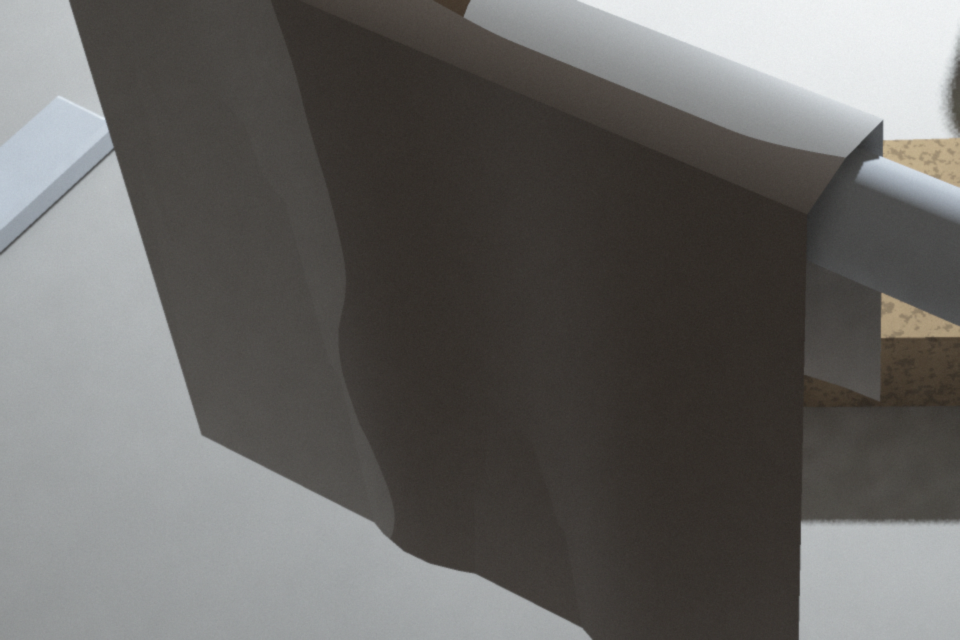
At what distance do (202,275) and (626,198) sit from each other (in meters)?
0.16

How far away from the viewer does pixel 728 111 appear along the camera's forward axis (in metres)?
0.34

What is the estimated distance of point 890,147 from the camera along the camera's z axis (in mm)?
608

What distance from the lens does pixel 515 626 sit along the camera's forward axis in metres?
0.55

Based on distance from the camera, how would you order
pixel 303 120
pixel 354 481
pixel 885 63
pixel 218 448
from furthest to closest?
1. pixel 885 63
2. pixel 218 448
3. pixel 354 481
4. pixel 303 120

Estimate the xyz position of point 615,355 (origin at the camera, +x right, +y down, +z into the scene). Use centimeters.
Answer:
(2.8, 0.7, 39.2)

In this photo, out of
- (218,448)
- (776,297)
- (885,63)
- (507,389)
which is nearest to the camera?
(776,297)

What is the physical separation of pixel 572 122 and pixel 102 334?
0.33 m

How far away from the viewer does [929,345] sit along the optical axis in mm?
560

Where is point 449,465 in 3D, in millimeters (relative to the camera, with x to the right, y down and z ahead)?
(-8, 36, 474)

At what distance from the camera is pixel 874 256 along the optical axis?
329mm

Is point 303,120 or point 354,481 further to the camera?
point 354,481

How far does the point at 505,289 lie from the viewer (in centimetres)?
40.7

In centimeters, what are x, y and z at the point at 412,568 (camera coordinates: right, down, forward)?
(-2.0, 7.4, 56.9)

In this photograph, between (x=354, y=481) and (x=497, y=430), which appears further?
(x=354, y=481)

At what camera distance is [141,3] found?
0.42 metres

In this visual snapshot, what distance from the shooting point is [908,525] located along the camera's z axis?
558 mm

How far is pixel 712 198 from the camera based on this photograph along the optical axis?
13.39 inches

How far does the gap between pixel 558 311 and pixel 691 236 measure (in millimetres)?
53

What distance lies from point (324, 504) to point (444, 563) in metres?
0.09

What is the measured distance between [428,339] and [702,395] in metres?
0.08

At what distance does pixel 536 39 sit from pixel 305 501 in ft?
0.86
